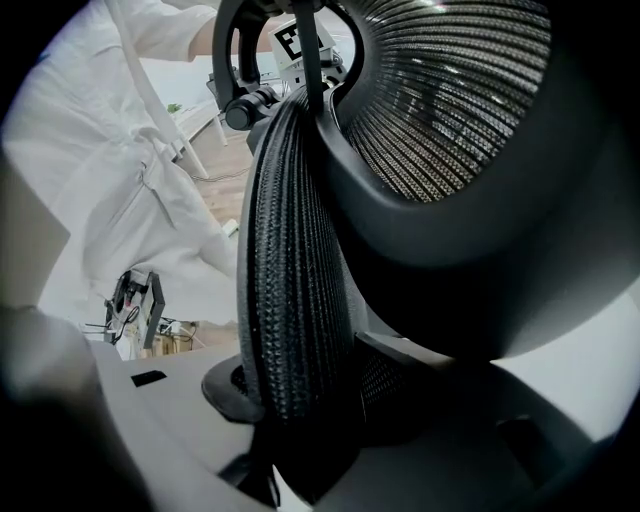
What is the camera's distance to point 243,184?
1.588m
